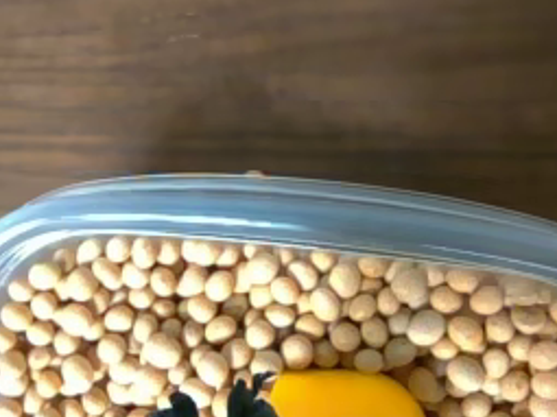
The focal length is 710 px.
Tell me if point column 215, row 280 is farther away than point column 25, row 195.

No

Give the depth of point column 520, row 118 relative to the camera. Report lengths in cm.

19.9

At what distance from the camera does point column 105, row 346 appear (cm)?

15.9

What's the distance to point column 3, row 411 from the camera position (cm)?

15.9

